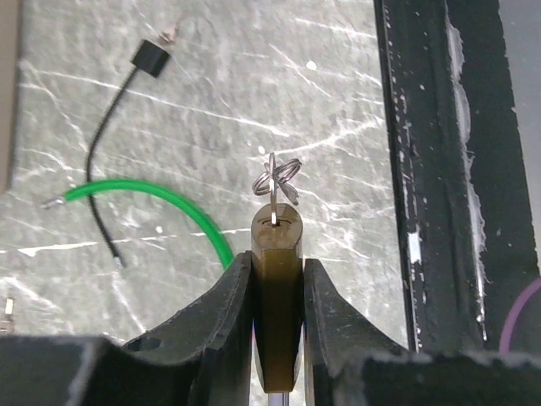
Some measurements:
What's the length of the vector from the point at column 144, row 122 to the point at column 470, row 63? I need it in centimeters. 36
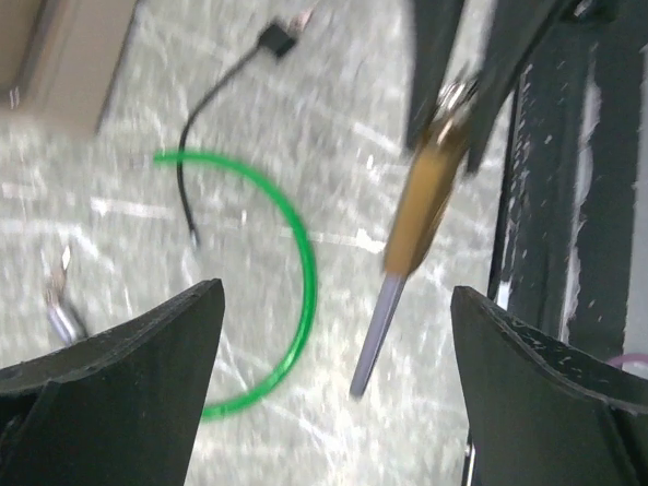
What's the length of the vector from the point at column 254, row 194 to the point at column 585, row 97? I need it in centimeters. 35
